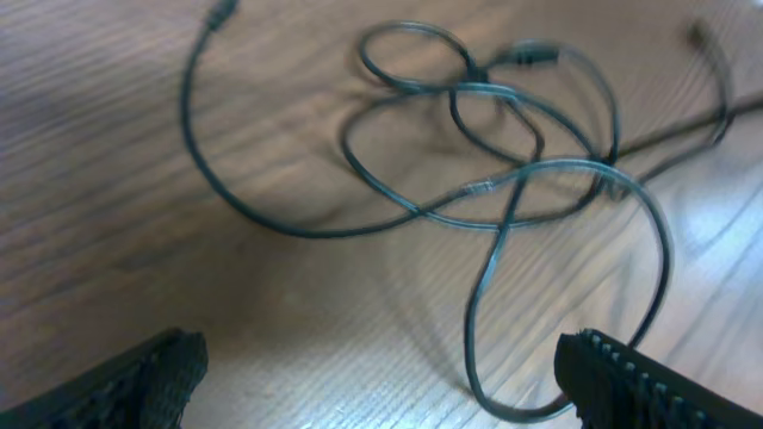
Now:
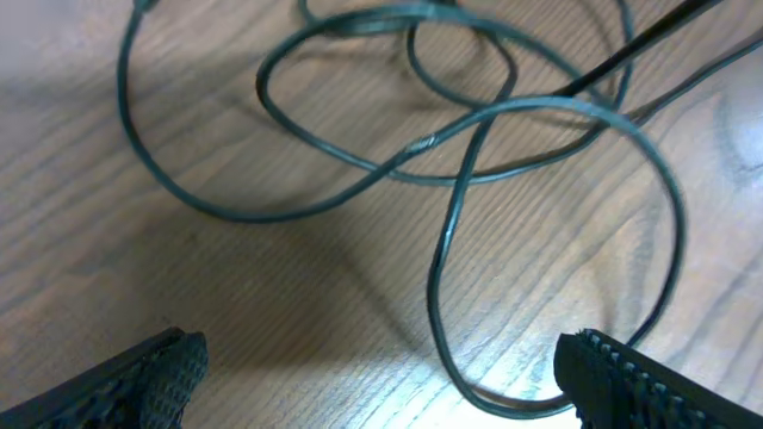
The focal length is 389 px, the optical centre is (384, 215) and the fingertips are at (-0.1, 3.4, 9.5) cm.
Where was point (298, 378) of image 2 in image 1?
[330, 388]
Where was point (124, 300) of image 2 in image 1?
[168, 300]
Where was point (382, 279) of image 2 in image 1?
[408, 305]
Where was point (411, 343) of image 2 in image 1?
[430, 364]
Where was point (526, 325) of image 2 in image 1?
[524, 360]
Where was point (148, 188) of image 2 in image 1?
[202, 195]
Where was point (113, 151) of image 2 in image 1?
[171, 156]
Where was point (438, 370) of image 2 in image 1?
[451, 391]
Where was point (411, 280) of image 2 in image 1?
[432, 309]
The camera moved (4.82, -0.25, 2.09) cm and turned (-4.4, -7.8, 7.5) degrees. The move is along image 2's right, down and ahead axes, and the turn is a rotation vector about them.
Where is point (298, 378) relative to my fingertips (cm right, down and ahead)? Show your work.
In image 1: (330, 388)
Lens distortion: small
With the camera's turn undone = (330, 388) rotated by (4.4, 7.8, -7.5) degrees = (404, 354)
Parallax in x = 404 − 298 = 106 px
Pixels from centre = 404 − 384 = 20 px
Depth = (focal length × move right − pixels from centre × move ahead) / parallax = (389 × 4.82 − 20 × 2.09) / 106 = (1874.98 − 41.8) / 106 = 1833.18 / 106 = 17.3 cm
Right of the camera = (x − centre x) × depth / focal length = (298 − 384) × 17.3 / 389 = -3.8 cm
Down from the camera = (y − centre y) × depth / focal length = (378 − 215) × 17.3 / 389 = 7.2 cm
Offset = (right, down, depth) − fingertips = (-3.8, 7.2, 17.3) − (-0.1, 3.4, 9.5) = (-3.7, 3.8, 7.8) cm
Between the fingers? no
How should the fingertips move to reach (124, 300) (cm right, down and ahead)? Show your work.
In image 1: (168, 300)
Lens distortion: small
With the camera's turn undone = (168, 300) rotated by (4.4, 7.8, -7.5) degrees = (245, 287)
Parallax in x = 245 − 124 = 121 px
Pixels from centre = 245 − 384 = -139 px
Depth = (focal length × move right − pixels from centre × move ahead) / parallax = (389 × 4.82 − (-139) × 2.09) / 121 = (1874.98 − (-290.51)) / 121 = 2165.49 / 121 = 17.9 cm
Right of the camera ≈ -12.1 cm
Down from the camera ≈ 4.0 cm
Offset = (right, down, depth) − fingertips = (-12.1, 4.0, 17.9) − (-0.1, 3.4, 9.5) = (-12.0, 0.6, 8.4) cm
Between the fingers? no
